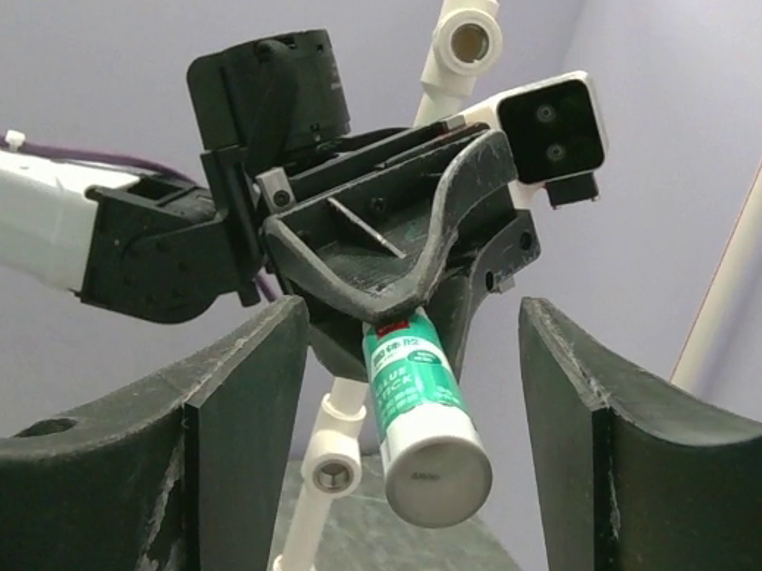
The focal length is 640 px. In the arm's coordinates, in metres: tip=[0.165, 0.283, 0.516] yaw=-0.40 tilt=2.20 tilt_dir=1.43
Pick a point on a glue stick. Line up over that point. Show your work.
Glue stick: at (438, 467)
Spot straight below the gripper: (406, 336)
Gap right in the image ≈ 0.010 m
Gap up in the image ≈ -0.040 m
Image right, in the arm's axes = (cos(yaw), sin(yaw)) = (cos(-0.40), sin(-0.40)) = (0.921, -0.389)
Image up, in the arm's axes = (-sin(yaw), cos(yaw)) = (0.389, 0.921)
Move = gap right × image right + gap up × image up = 0.010 × (0.921, -0.389) + (-0.040) × (0.389, 0.921) = (-0.006, -0.041) m
Target = tip + move = (0.165, 0.283) + (-0.006, -0.041) = (0.159, 0.242) m
Distance to move = √((-0.006)² + (-0.041)²) = 0.041 m
Lined up before moving (within 0.02 m)? 0.041 ≥ 0.02, so no
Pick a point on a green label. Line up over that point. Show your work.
Green label: at (407, 364)
Spot straight below the gripper: (406, 336)
Gap right in the image ≈ 0.001 m
Gap up in the image ≈ -0.014 m
Image right, in the arm's axes = (cos(yaw), sin(yaw)) = (cos(-0.40), sin(-0.40)) = (0.921, -0.389)
Image up, in the arm's axes = (-sin(yaw), cos(yaw)) = (0.389, 0.921)
Move = gap right × image right + gap up × image up = 0.001 × (0.921, -0.389) + (-0.014) × (0.389, 0.921) = (-0.005, -0.013) m
Target = tip + move = (0.165, 0.283) + (-0.005, -0.013) = (0.160, 0.270) m
Distance to move = √((-0.005)² + (-0.013)²) = 0.014 m
Lined up before moving (within 0.02 m)? 0.014 < 0.02, so yes
